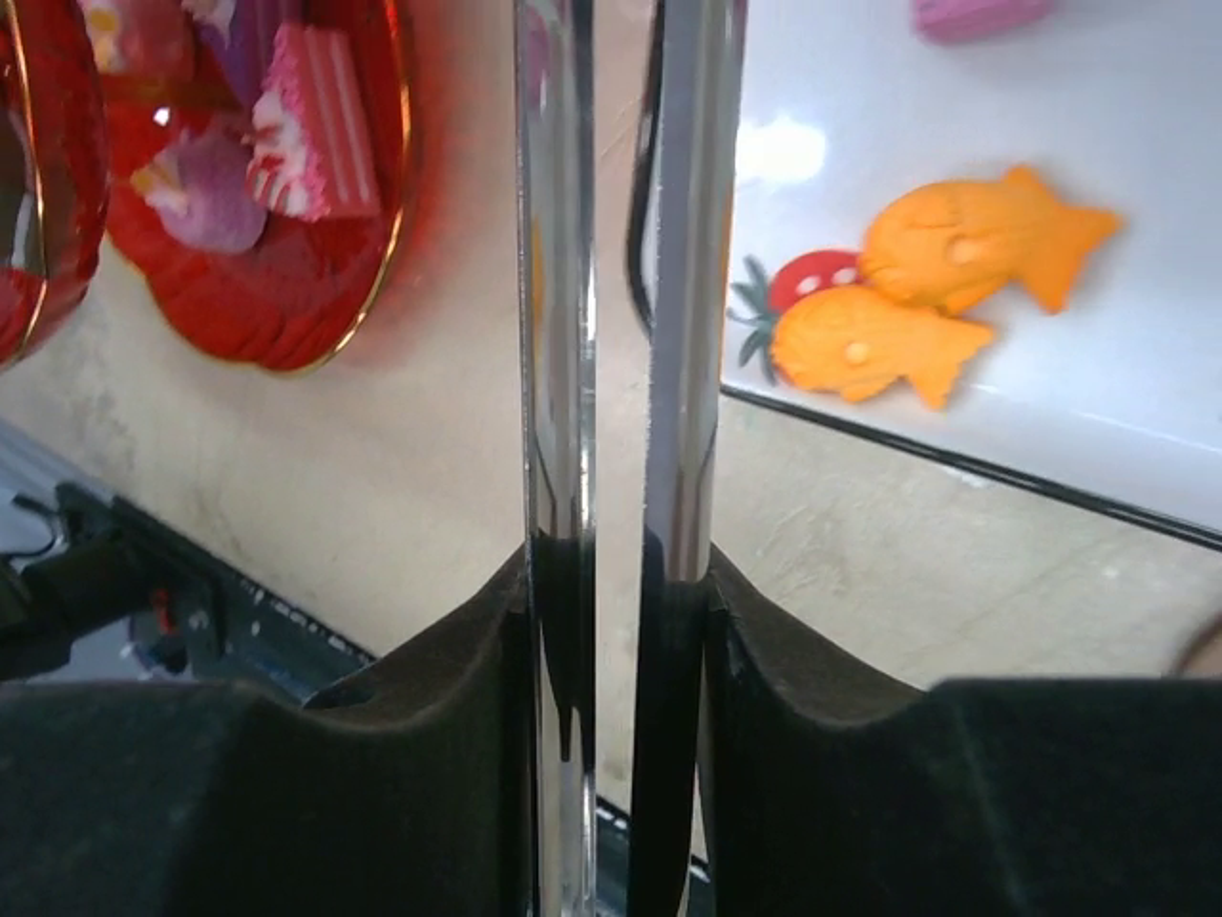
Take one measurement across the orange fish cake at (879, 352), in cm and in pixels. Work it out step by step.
True size ≈ 5.5 cm
Edges: (779, 320), (957, 377)
Size in pixels = √((957 - 779)² + (377 - 320)²) = 187 px
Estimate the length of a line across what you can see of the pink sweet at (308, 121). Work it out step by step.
True size ≈ 4.3 cm
Edges: (254, 125), (366, 117)
Size in pixels = √((366 - 254)² + (125 - 117)²) = 112 px
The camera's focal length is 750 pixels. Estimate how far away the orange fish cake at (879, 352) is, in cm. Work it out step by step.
Distance = focal length × true size / size in pixels = 750 × 5.5 / 187 = 22.1 cm
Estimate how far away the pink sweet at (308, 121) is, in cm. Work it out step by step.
Distance = focal length × true size / size in pixels = 750 × 4.3 / 112 = 28.8 cm
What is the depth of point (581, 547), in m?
0.10
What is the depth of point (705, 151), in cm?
8.6
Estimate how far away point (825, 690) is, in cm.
7.3
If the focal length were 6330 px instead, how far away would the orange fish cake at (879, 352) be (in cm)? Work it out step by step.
Distance = focal length × true size / size in pixels = 6330 × 5.5 / 187 = 186.2 cm
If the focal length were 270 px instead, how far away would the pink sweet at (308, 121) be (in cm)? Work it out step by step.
Distance = focal length × true size / size in pixels = 270 × 4.3 / 112 = 10.4 cm
